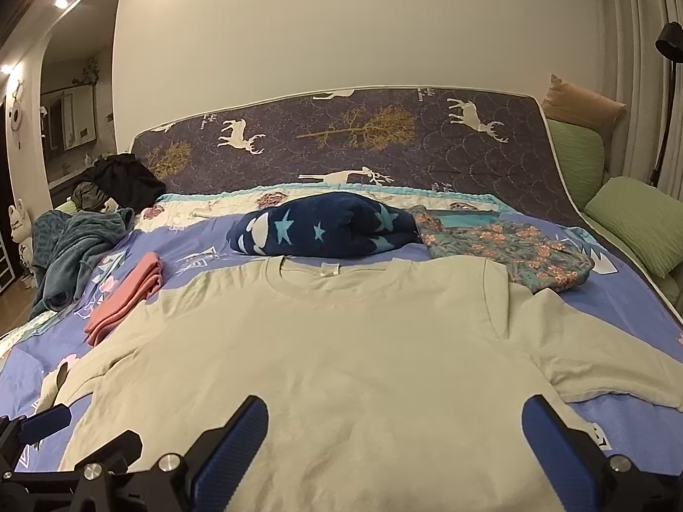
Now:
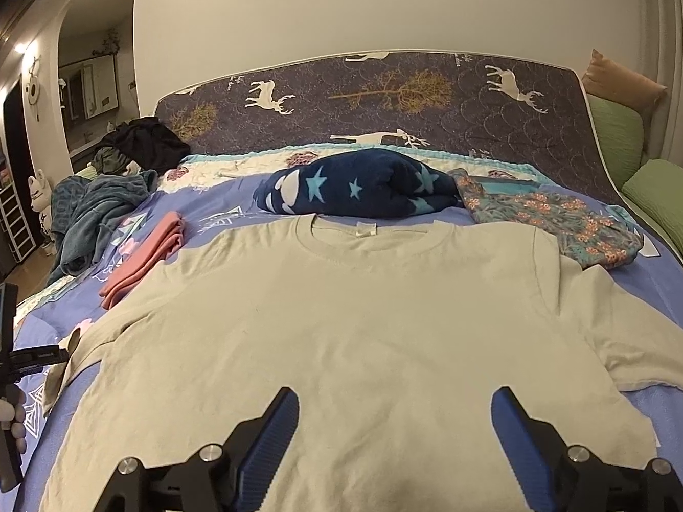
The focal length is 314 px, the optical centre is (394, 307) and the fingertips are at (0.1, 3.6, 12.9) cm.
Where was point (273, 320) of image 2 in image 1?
[246, 355]
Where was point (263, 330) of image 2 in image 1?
[237, 364]
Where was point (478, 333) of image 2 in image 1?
[429, 359]
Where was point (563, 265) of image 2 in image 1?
[512, 292]
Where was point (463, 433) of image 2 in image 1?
[415, 446]
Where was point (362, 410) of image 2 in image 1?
[325, 430]
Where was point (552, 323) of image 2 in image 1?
[498, 346]
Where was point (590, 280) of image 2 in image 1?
[539, 304]
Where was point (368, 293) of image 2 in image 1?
[330, 329]
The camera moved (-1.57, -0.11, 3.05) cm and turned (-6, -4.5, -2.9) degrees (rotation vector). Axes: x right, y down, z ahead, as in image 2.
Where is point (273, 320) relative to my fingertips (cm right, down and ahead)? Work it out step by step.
In image 1: (246, 355)
Lens distortion: too large to triangulate
Estimated depth ≈ 25.0 cm
Right of the camera ≈ -10.1 cm
Down from the camera ≈ 1.1 cm
From the fingertips = (right, down, depth) − fingertips = (-10.1, 1.1, 25.0) − (0.1, 3.6, 12.9) = (-10.2, -2.5, 12.1) cm
Between the fingers? no
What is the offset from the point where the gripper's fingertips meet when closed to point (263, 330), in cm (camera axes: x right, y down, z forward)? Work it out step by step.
In image 1: (237, 364)
Lens distortion: too large to triangulate
Estimated depth ≈ 24.1 cm
Right of the camera ≈ -10.7 cm
Down from the camera ≈ 1.9 cm
From the fingertips = (right, down, depth) − fingertips = (-10.7, 1.9, 24.1) − (0.1, 3.6, 12.9) = (-10.8, -1.7, 11.2) cm
Between the fingers? no
